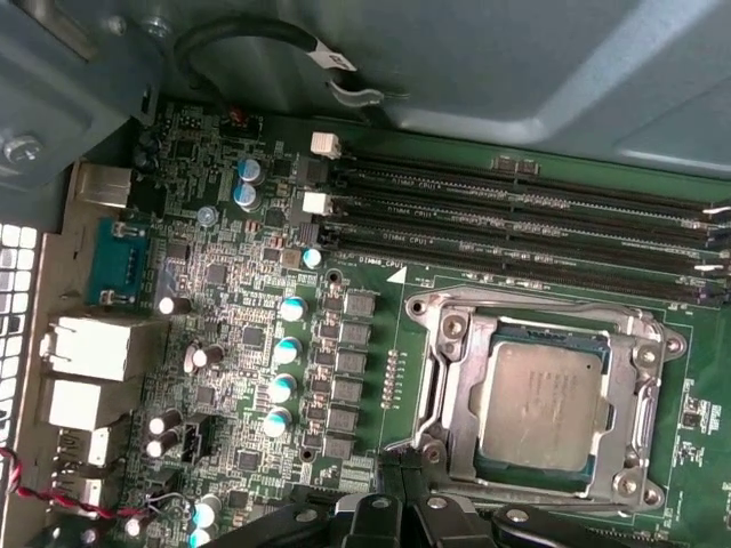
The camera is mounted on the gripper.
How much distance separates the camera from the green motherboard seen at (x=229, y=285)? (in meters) 0.167 meters.
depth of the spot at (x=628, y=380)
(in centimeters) 15.7 centimeters.
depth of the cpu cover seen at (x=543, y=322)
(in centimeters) 16.3 centimeters.
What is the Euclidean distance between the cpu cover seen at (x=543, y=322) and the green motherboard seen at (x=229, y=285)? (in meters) 0.115 meters.
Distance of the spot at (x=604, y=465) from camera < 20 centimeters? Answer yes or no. Yes.
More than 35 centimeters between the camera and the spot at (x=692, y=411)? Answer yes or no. No.
